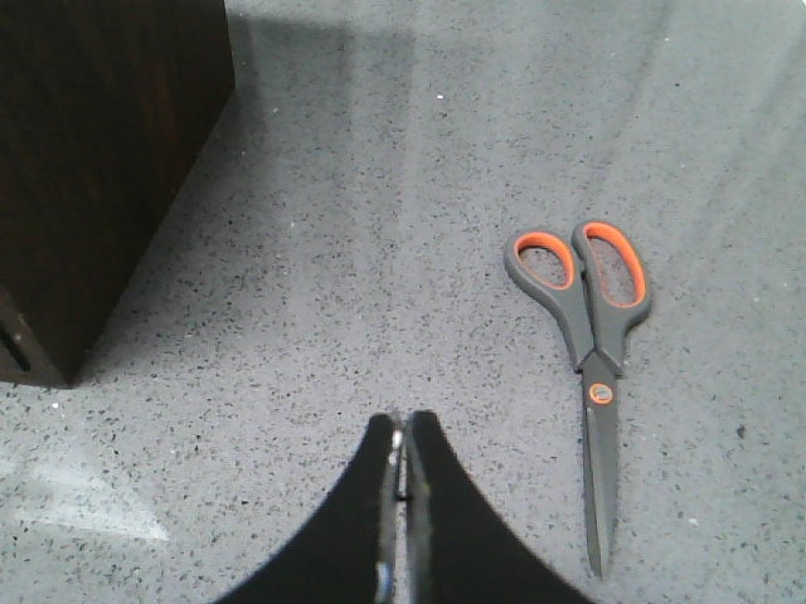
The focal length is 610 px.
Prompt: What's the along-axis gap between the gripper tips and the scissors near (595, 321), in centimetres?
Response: approximately 19.1 centimetres

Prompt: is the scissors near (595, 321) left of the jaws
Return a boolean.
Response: false

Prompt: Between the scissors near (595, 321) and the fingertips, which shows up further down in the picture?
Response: the fingertips

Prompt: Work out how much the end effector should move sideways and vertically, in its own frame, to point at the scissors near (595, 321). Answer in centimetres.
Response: right 9.8 centimetres, down 5.6 centimetres

